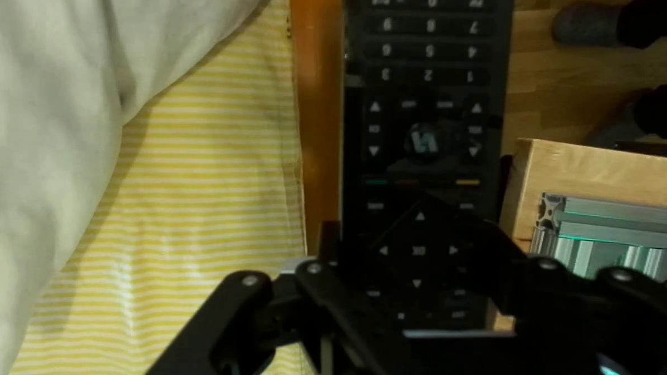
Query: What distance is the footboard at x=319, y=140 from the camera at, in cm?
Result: The camera is 25.0 cm from the footboard at x=319, y=140.
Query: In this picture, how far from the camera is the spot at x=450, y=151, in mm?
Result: About 148 mm.
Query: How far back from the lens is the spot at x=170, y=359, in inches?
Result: Around 3.4 in.
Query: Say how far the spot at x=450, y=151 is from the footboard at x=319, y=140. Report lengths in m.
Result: That's roughly 0.115 m.
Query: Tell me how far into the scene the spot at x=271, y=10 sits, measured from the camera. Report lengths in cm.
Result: The depth is 32.6 cm.
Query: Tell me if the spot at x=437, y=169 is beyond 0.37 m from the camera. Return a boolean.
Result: False
